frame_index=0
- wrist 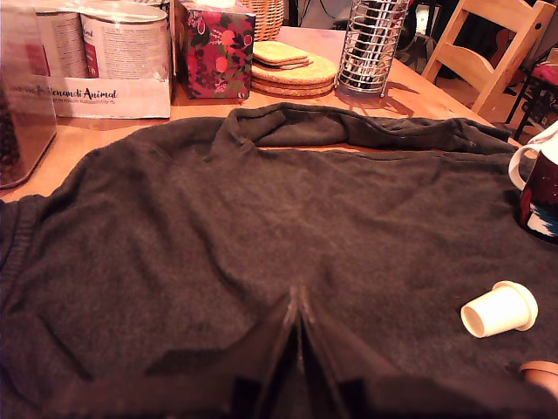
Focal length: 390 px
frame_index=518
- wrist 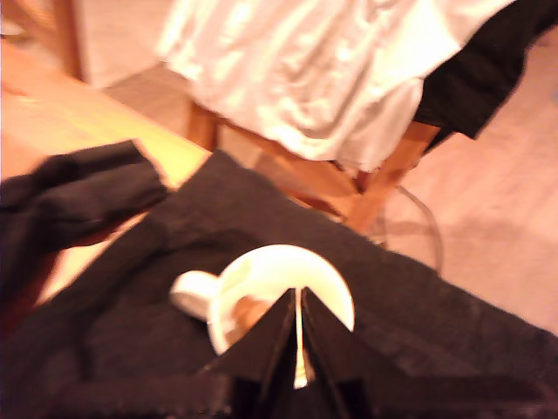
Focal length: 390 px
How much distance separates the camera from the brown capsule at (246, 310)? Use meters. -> 0.273 metres
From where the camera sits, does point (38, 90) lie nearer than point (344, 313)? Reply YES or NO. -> NO
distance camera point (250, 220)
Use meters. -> 0.332 metres
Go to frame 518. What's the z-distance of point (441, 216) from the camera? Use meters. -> 1.327 metres
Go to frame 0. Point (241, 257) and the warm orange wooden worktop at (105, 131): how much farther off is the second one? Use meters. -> 0.157 metres
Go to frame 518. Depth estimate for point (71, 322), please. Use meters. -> 0.273 metres
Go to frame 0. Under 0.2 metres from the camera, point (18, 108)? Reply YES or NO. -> NO
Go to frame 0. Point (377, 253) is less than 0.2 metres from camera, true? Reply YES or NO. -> NO
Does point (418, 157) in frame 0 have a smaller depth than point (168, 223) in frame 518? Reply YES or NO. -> NO
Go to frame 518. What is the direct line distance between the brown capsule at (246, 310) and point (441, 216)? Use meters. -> 1.196 metres
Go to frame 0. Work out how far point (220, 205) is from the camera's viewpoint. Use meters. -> 0.357 metres
